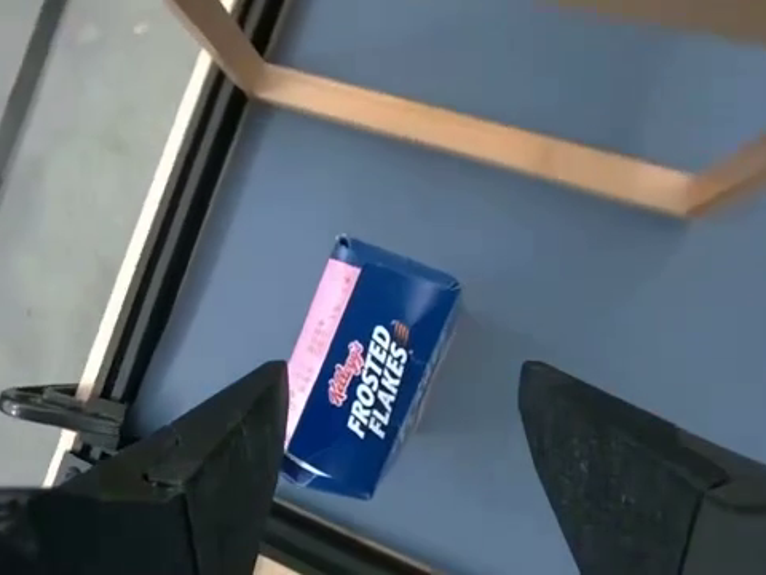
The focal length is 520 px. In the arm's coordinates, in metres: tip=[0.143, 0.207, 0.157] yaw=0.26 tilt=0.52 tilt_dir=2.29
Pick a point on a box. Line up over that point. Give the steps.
Box: at (374, 337)
Where the gripper would land: (433, 374)
Gap right in the picture ≈ -0.017 m
Gap up in the picture ≈ 0.011 m
Picture right, in the arm's axes = (cos(yaw), sin(yaw)) = (cos(0.26), sin(0.26)) = (0.966, 0.257)
Picture up, in the arm's axes = (-sin(yaw), cos(yaw)) = (-0.257, 0.966)
Move = gap right × picture right + gap up × picture up = -0.017 × (0.966, 0.257) + 0.011 × (-0.257, 0.966) = (-0.019, 0.006) m
Goal = tip + move = (0.143, 0.207) + (-0.019, 0.006) = (0.124, 0.213) m
Length of the move = √((-0.019)² + 0.006²) = 0.01992 m
Lined up already (within 0.02 m)? 0.01992 < 0.02, so yes
